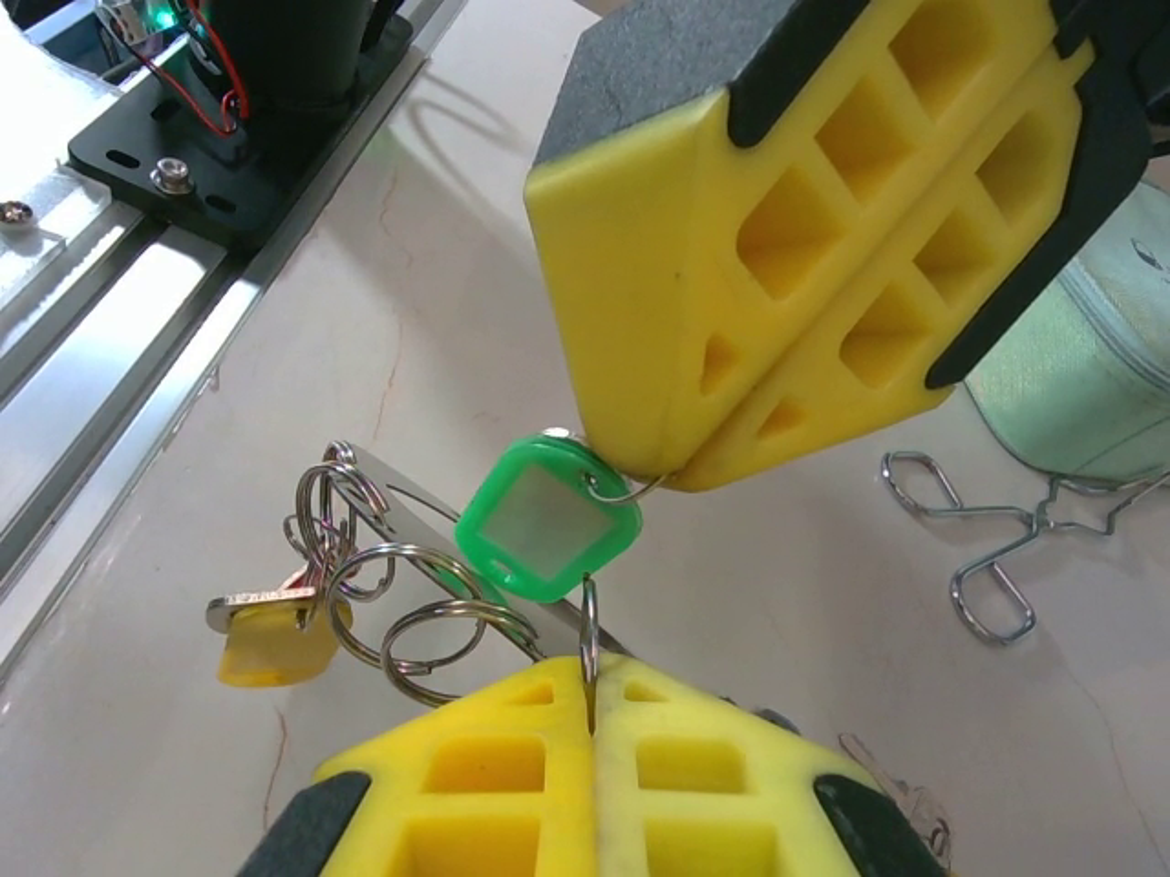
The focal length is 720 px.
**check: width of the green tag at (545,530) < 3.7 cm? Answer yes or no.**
yes

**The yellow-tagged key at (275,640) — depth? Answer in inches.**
approx. 5.7 in

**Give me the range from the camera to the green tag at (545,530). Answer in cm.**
approx. 9.7 cm

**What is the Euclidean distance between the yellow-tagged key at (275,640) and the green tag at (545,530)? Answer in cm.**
approx. 8.0 cm

